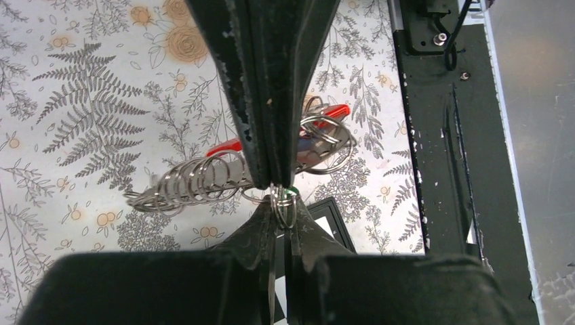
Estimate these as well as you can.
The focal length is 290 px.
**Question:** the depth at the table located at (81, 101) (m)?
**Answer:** 0.284 meters.

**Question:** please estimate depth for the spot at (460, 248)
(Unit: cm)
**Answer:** 32.5 centimeters.

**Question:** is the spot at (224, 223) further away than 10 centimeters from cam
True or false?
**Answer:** True.

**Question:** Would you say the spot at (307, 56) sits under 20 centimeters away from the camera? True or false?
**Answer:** True.

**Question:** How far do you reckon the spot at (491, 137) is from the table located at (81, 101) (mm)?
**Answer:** 450 millimeters.

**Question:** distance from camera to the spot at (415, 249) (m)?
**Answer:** 0.317 meters.

